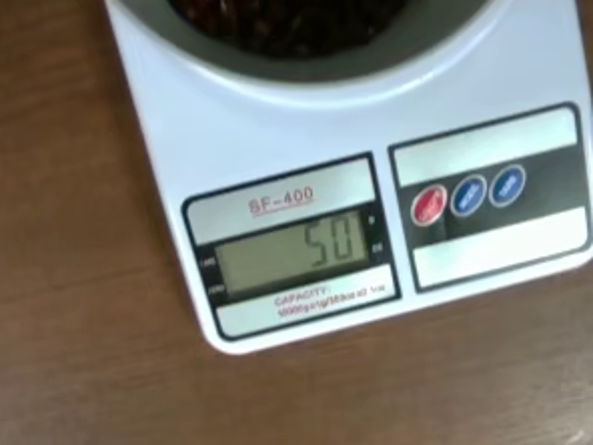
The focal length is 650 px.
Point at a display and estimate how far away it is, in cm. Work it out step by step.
Pixel: (319, 245)
Edge pixels: (223, 271), (364, 233)
Span in the image = √((364 − 223)² + (271 − 233)²) = 146 px
Real span ≈ 5.2 cm
Distance = focal length × real span ÷ span in the image = 650 × 5.2 ÷ 146 = 23.2 cm
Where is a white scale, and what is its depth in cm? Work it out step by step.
Pixel: (359, 213)
Edge pixels: (156, 182), (586, 73)
Span in the image = √((586 − 156)² + (182 − 73)²) = 444 px
Real span ≈ 15.2 cm
Distance = focal length × real span ÷ span in the image = 650 × 15.2 ÷ 444 = 22.3 cm
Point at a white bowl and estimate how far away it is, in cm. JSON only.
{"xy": [449, 15], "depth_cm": 16.8}
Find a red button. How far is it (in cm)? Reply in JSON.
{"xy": [431, 199], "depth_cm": 23.0}
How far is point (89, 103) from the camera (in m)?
0.24
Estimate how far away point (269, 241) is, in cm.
22.9
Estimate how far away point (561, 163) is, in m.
0.23
